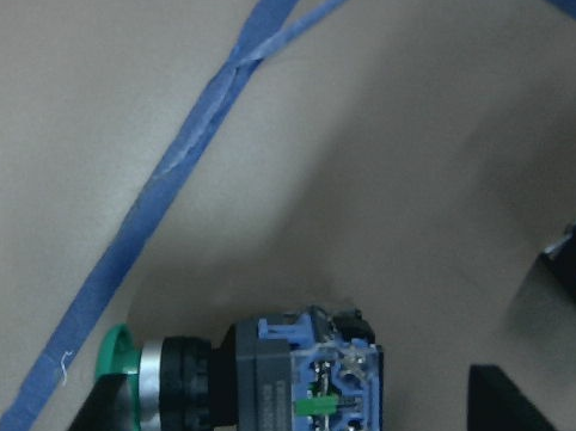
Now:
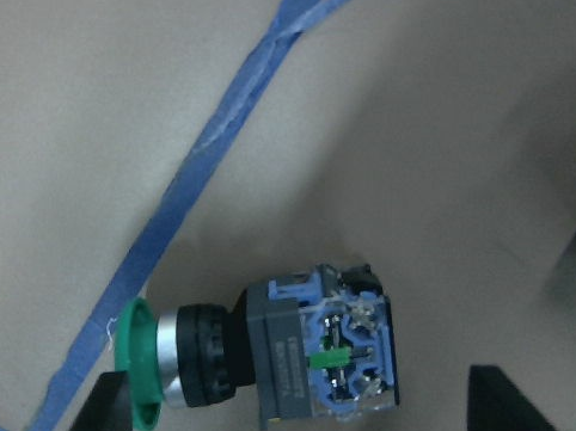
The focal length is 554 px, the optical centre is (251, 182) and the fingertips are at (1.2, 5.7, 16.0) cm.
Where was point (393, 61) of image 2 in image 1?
[353, 89]
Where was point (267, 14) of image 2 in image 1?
[228, 42]
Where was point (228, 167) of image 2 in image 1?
[189, 194]
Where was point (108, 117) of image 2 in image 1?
[66, 143]
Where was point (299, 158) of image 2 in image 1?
[263, 185]
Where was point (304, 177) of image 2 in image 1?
[266, 204]
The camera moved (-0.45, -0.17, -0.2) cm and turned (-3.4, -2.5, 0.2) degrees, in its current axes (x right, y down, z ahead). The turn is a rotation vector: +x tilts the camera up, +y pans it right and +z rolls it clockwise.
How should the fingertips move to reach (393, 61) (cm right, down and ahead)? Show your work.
In image 1: (353, 89)
Lens distortion: small
Without the rotation = (353, 89) rotated by (3.4, 2.5, -0.2) degrees = (379, 53)
Parallax in x = 379 − 393 = -14 px
Pixels from centre = 379 − 251 = 128 px
Depth = (focal length × move right − pixels from centre × move ahead) ÷ parallax = (554 × (-0.45) − 128 × (-0.2)) ÷ (-14) = (-249.3 − (-25.6)) ÷ (-14) = -223.7 ÷ (-14) = 16.0 cm
Right of the camera = (x − centre x) × depth ÷ focal length = (393 − 251) × 16.0 ÷ 554 = 4.1 cm
Down from the camera = (y − centre y) × depth ÷ focal length = (61 − 182) × 16.0 ÷ 554 = -3.5 cm
From the fingertips = (right, down, depth) − fingertips = (4.1, -3.5, 16.0) − (1.2, 5.7, 16.0) = (2.9, -9.2, 0.0) cm
Between the fingers? no
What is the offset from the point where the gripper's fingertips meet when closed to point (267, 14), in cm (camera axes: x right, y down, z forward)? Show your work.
In image 1: (228, 42)
Lens distortion: small, but there's too little parallax to triangulate reliably
Estimated depth ≈ 16.4 cm
Right of the camera = (x − centre x) × depth ÷ focal length = (267 − 251) × 16.4 ÷ 554 = 0.5 cm
Down from the camera = (y − centre y) × depth ÷ focal length = (14 − 182) × 16.4 ÷ 554 = -5.0 cm
From the fingertips = (right, down, depth) − fingertips = (0.5, -5.0, 16.4) − (1.2, 5.7, 16.0) = (-0.7, -10.7, 0.4) cm
Between the fingers? no
